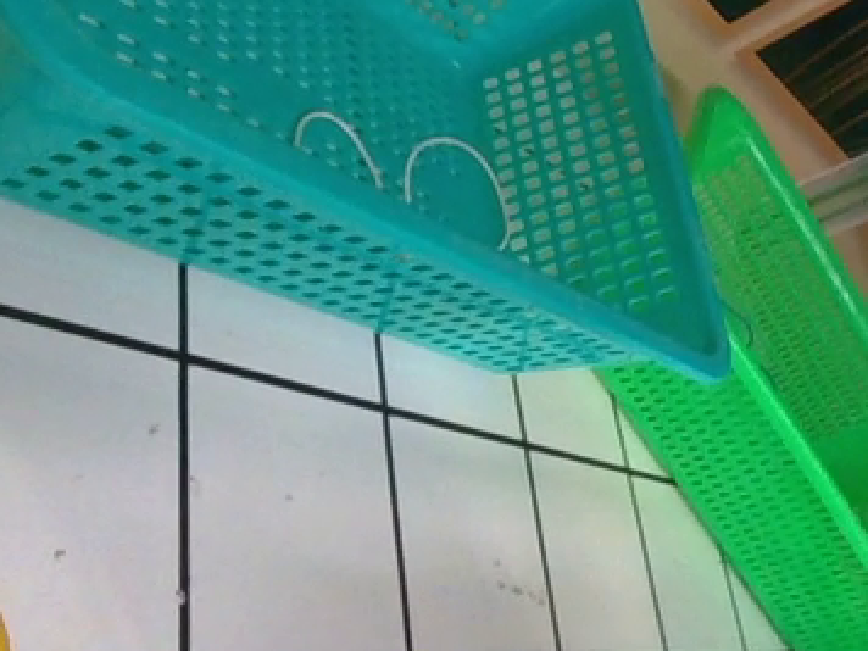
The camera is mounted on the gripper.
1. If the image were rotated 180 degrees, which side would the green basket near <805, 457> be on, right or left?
left
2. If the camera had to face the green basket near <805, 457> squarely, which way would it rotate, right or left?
right
